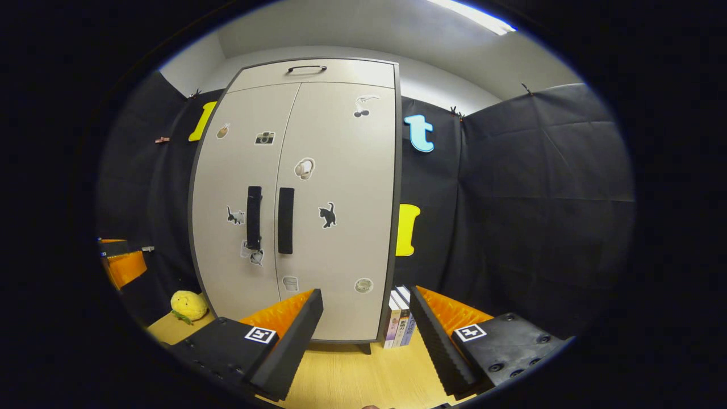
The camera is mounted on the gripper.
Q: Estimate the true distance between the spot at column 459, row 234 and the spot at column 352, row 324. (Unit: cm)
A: Around 90.3 centimetres, point to point.
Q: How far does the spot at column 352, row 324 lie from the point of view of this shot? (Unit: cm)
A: Its depth is about 39.6 centimetres.
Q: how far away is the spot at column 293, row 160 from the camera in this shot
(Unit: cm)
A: The depth is 35.6 centimetres.
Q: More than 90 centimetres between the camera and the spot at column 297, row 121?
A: no
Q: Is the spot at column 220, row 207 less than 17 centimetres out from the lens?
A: no
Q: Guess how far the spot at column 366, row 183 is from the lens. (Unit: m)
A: Estimated at 0.382 metres.
